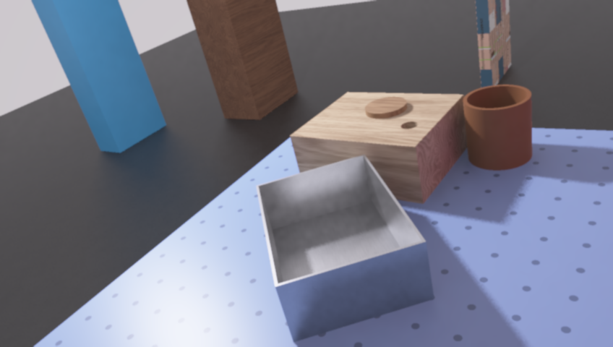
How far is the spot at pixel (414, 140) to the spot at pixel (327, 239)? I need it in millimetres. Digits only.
127
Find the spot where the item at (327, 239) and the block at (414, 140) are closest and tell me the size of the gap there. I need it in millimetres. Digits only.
8
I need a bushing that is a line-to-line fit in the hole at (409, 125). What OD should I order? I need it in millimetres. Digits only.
18
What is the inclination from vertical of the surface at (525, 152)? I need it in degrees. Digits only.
0
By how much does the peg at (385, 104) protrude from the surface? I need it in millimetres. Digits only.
6
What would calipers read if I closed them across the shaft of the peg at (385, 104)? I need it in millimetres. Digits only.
47
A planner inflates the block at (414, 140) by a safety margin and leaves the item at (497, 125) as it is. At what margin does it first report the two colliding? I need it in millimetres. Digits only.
7
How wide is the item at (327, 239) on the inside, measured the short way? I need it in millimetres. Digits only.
108
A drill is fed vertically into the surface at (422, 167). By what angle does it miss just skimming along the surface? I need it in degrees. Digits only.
0
